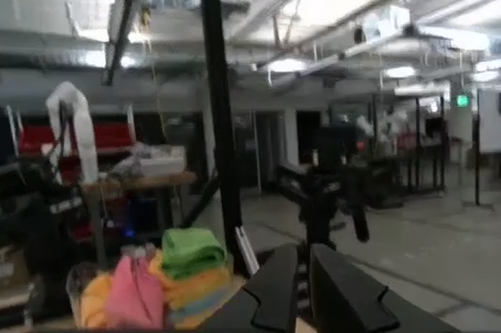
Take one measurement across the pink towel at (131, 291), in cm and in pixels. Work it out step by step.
True span ~ 8.1 cm
Edges: (110, 290), (162, 293)
Apparent span = sqrt((162 - 110)**2 + (293 - 290)**2) = 52 px
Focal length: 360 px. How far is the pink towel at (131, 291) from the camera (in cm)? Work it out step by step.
Distance = focal length * true span / apparent span = 360 * 8.1 / 52 = 56.1 cm
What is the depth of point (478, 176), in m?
5.309
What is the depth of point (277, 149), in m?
5.419
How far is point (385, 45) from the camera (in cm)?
503.6
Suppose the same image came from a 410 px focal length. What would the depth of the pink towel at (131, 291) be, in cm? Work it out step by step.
Distance = focal length * true span / apparent span = 410 * 8.1 / 52 = 63.9 cm
